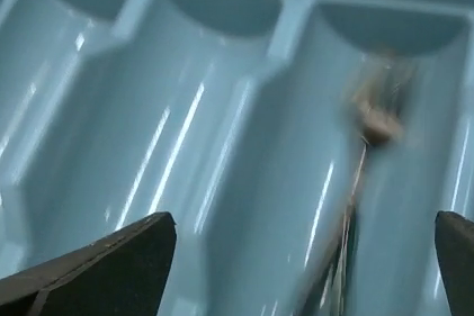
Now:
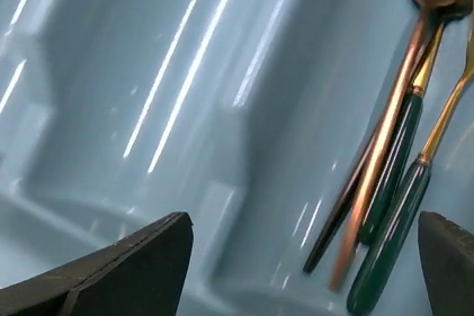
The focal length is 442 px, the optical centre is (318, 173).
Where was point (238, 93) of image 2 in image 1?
[195, 222]
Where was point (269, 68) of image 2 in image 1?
[221, 197]
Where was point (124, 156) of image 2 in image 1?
hidden
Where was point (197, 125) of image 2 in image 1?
hidden
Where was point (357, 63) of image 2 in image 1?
[297, 181]
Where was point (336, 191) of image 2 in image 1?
[289, 294]
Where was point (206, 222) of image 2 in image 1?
out of view
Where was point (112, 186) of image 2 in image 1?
hidden
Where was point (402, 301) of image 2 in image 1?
out of view
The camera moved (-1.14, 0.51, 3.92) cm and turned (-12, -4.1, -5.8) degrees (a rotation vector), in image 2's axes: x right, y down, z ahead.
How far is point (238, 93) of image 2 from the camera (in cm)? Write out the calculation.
Match in image 1: (195, 222)
Lens distortion: small
With the camera's turn undone = (195, 222) rotated by (12, 4.1, 5.8) degrees = (229, 118)
Disparity in y = 118 - 93 = 25 px
Pixels from centre = 118 - 173 = -55 px
Depth = (focal length * move down - pixels from centre * move ahead) / disparity = (442 * 0.51 - (-55) * 3.92) / 25 = (225.42 - (-215.6)) / 25 = 441.02 / 25 = 17.6 cm
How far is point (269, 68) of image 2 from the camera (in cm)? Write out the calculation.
Match in image 1: (221, 197)
Lens distortion: small
With the camera's turn undone = (221, 197) rotated by (12, 4.1, 5.8) degrees = (256, 96)
Disparity in y = 96 - 68 = 28 px
Pixels from centre = 96 - 173 = -77 px
Depth = (focal length * move down - pixels from centre * move ahead) / disparity = (442 * 0.51 - (-77) * 3.92) / 28 = (225.42 - (-301.84)) / 28 = 527.26 / 28 = 18.8 cm
